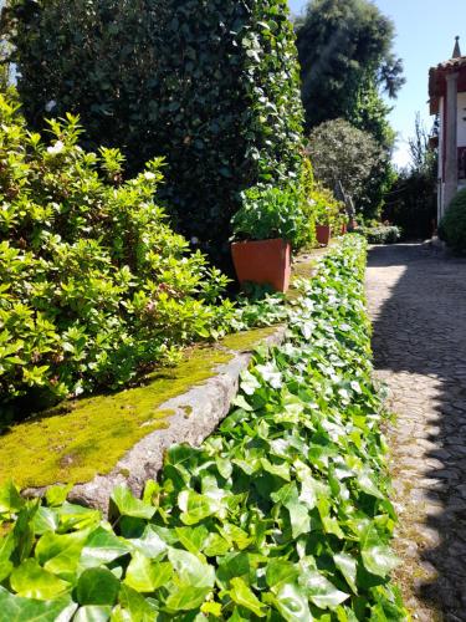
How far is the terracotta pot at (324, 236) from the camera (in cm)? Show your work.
Opposite edges: (323, 224), (323, 246)
True size ≈ 39.7 cm
Size in pixels = 246 − 224 = 22 px
Focal length ≈ 480 px
Distance from the camera = focal length × true size ÷ size in pixels = 480 × 39.7 ÷ 22 = 866.2 cm
